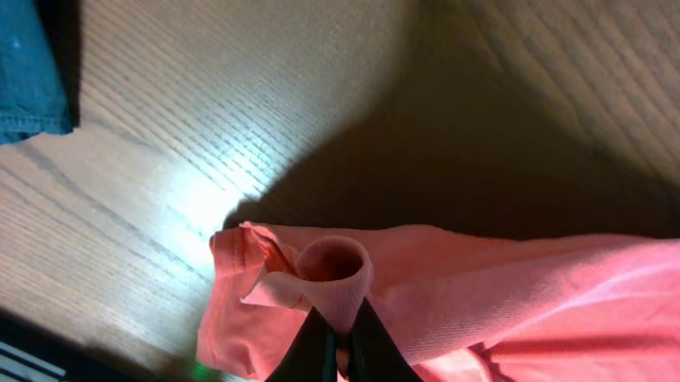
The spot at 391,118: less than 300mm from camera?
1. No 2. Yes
2
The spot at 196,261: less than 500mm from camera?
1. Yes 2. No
1
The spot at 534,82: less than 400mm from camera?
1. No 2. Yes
2
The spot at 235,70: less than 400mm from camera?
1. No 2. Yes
2
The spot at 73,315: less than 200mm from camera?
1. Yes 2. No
2
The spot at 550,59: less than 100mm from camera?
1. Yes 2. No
2
